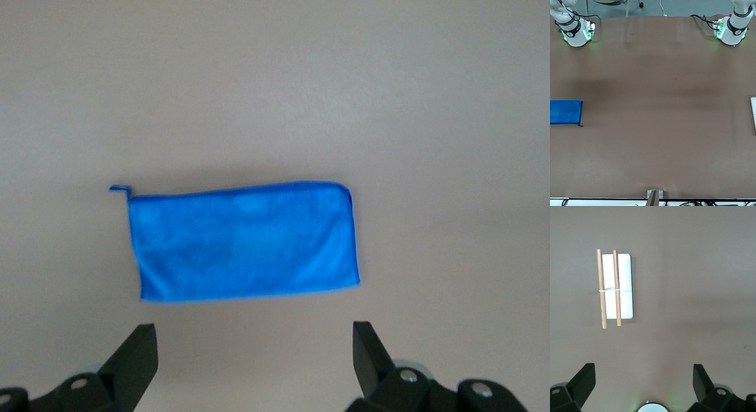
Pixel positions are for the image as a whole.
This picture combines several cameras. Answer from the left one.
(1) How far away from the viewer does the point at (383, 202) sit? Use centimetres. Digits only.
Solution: 43.2
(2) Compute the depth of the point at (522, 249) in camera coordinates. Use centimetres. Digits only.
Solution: 44.3
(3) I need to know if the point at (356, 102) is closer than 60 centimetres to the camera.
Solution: yes
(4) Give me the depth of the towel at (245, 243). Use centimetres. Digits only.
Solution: 44.1
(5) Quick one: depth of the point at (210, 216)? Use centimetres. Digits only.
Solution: 43.5
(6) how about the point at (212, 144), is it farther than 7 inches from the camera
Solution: yes
